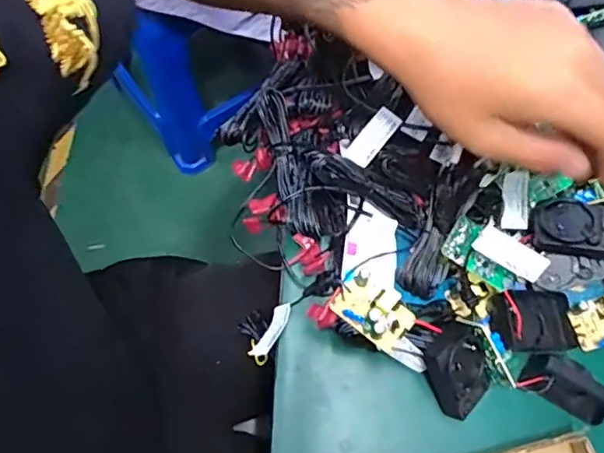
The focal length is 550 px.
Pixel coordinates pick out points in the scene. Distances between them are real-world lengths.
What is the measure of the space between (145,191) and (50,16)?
1070 millimetres

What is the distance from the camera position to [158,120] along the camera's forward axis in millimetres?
1171

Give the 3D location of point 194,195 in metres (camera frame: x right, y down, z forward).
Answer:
(-0.262, -0.076, 1.336)

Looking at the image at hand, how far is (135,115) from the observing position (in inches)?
49.69

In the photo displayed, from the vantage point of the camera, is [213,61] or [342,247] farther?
[213,61]

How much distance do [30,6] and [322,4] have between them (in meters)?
0.15

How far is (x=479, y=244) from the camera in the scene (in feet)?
1.14

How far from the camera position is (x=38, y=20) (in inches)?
10.77

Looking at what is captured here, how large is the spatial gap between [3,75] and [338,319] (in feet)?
0.79

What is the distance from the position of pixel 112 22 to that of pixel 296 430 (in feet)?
0.98

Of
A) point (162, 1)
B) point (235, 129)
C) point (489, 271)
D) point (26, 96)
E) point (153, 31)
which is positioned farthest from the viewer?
point (153, 31)

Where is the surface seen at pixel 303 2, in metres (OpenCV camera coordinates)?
(0.001, -0.132, 0.321)

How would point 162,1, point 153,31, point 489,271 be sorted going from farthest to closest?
1. point 153,31
2. point 162,1
3. point 489,271

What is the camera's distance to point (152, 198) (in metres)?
1.33

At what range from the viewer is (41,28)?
0.28 metres

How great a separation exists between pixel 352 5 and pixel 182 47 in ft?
2.48

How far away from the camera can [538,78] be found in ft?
0.92

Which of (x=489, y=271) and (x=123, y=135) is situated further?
(x=123, y=135)

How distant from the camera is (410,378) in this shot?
1.315 ft

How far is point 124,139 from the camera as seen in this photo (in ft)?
4.18

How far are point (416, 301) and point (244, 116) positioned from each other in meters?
0.20

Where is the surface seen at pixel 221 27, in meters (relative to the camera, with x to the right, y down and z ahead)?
(-0.127, -0.316, 0.866)

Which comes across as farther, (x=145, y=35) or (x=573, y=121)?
(x=145, y=35)
